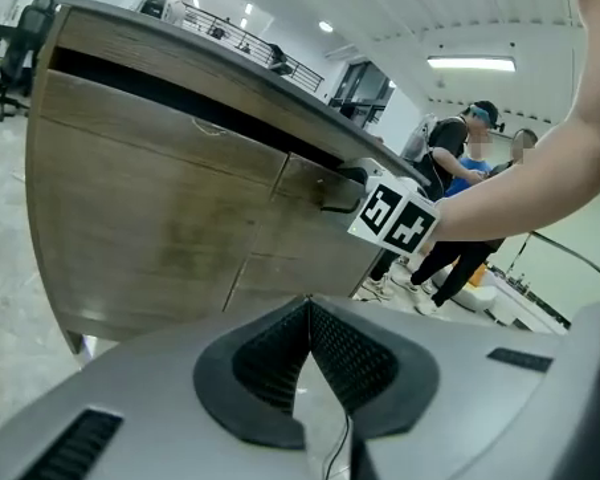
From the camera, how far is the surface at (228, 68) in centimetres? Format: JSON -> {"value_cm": 18.2}
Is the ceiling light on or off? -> On
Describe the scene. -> A wide-angle view from a gripper shows a wooden cabinet in a bright indoor room with white walls and ceiling lights. An arm reaches in from the right next to a white device with black-and-white square markers. A few people stand in the background on the right.
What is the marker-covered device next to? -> The marker-covered device is next to the right part of the wooden cabinet.
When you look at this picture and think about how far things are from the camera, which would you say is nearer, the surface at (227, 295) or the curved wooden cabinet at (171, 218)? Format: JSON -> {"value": "curved wooden cabinet at (171, 218)"}
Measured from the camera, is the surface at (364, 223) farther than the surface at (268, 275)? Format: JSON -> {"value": false}
